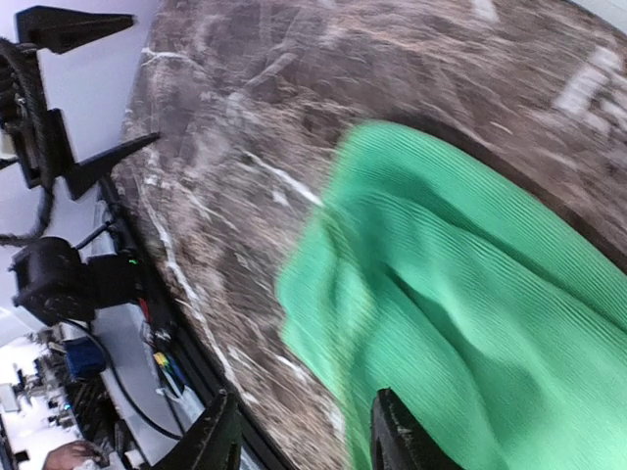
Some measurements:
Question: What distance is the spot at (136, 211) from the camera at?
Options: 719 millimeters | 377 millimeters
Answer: 377 millimeters

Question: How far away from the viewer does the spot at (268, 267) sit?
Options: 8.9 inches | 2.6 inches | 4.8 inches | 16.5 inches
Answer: 8.9 inches

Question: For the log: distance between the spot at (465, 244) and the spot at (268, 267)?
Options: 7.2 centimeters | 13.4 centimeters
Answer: 13.4 centimeters

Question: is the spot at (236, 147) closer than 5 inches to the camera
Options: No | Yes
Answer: No

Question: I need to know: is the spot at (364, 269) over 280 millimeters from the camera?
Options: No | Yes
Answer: No

